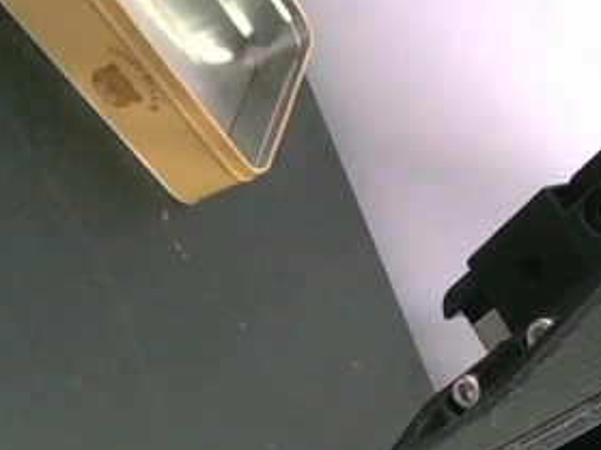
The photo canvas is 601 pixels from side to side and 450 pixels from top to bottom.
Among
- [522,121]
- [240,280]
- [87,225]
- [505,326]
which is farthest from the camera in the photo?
[522,121]

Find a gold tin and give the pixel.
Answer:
(149, 5)

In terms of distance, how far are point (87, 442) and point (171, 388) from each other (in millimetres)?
70

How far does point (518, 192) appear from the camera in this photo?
72.8cm

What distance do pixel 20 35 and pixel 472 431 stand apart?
410 millimetres

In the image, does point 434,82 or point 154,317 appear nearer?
point 154,317

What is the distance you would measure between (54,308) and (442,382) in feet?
1.527

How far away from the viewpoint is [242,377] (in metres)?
0.523

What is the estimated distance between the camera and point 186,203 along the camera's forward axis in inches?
20.88

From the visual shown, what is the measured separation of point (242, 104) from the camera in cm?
60.1

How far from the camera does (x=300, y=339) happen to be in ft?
1.944

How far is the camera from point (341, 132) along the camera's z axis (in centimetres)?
78.1

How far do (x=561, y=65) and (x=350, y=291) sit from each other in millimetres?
254

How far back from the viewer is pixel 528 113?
0.710 metres

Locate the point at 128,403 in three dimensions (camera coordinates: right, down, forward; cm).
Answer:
(-8.8, 9.2, 43.5)

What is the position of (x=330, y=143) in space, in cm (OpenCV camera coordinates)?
(2.7, -6.8, 73.4)

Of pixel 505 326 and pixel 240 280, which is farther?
pixel 240 280

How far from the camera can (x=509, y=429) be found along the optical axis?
0.108 meters
